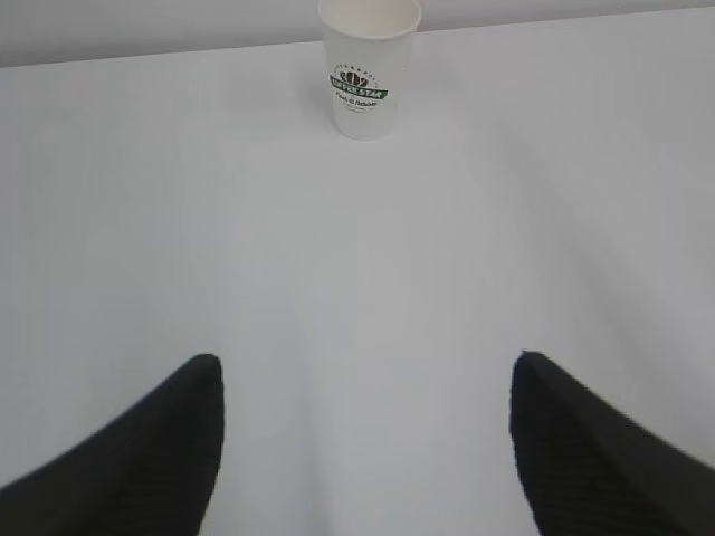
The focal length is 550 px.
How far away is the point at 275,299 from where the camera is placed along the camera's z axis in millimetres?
415

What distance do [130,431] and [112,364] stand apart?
0.326 m

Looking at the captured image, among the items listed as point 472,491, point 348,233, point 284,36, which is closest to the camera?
point 472,491

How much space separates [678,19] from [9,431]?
822 mm

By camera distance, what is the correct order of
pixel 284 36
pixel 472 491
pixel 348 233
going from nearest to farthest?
1. pixel 472 491
2. pixel 348 233
3. pixel 284 36

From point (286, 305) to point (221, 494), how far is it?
0.136m

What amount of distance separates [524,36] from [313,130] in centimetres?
30.4

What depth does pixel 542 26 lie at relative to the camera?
0.676m

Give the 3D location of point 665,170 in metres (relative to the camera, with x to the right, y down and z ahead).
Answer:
(0.288, -0.075, 0.520)

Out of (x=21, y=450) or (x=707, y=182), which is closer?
(x=21, y=450)

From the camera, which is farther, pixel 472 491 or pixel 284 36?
pixel 284 36

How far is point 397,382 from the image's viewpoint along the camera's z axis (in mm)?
376

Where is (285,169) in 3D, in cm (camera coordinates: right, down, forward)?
(-6.7, -7.5, 50.7)

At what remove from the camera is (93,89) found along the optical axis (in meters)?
0.569

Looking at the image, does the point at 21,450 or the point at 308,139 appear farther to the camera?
the point at 308,139

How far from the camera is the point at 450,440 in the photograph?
1.153 ft

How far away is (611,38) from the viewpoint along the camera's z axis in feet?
2.175

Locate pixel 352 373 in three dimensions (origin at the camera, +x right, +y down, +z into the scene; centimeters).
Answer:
(-0.4, 8.5, 37.9)

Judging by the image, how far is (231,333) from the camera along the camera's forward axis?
1.298 ft

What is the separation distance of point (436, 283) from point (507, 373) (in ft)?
0.286

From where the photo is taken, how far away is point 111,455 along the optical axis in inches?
3.03

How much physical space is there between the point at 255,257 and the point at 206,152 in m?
0.138

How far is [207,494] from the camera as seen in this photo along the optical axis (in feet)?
0.336
